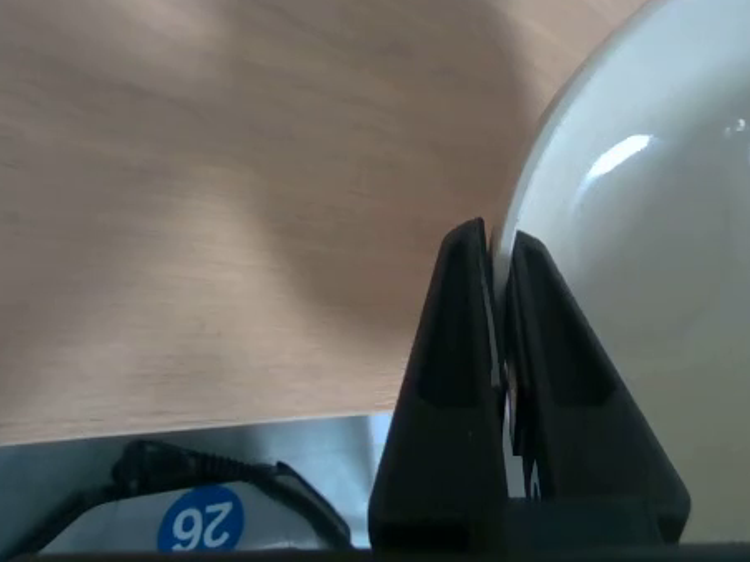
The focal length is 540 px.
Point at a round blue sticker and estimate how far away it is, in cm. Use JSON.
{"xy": [201, 528], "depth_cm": 58.2}
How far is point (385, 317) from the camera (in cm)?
14.9
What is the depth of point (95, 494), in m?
0.569
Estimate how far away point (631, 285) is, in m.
0.154
